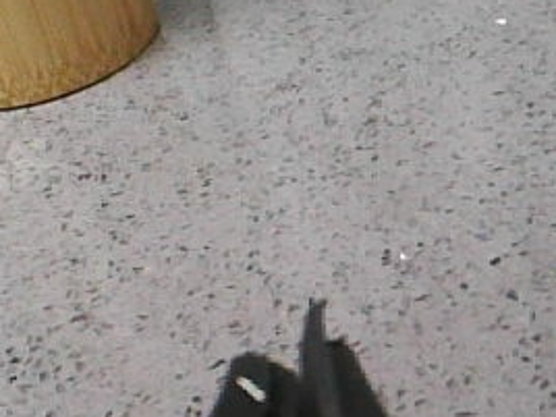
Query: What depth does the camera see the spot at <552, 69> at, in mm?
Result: 274mm
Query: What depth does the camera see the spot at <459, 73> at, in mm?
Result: 283mm
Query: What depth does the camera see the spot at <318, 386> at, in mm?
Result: 103mm
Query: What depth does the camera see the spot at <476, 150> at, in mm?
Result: 252mm
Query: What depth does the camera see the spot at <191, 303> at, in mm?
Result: 228mm
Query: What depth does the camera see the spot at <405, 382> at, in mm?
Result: 196mm
